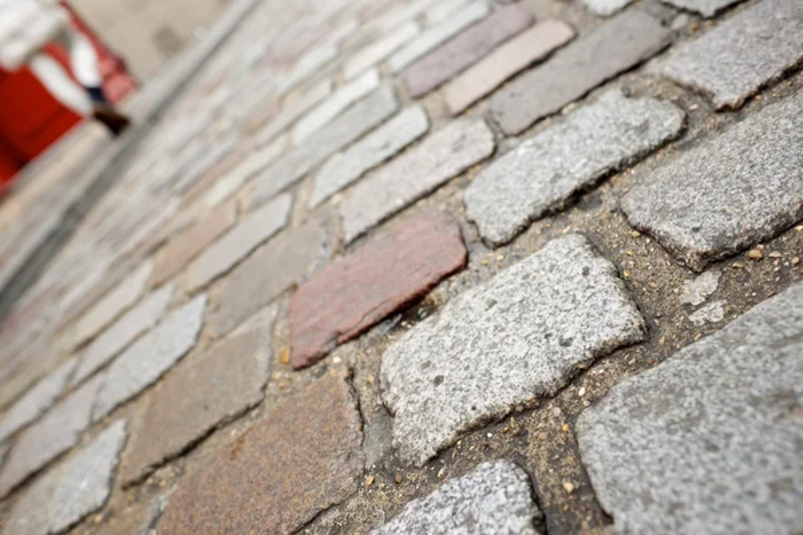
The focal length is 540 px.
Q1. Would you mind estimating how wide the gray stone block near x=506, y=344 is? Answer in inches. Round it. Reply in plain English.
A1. roughly 4 in

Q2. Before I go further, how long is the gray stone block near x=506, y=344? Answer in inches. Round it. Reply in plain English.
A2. I'd put the gray stone block near x=506, y=344 at 8 in.

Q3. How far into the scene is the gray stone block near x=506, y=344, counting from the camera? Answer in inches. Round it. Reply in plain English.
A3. Around 17 in.

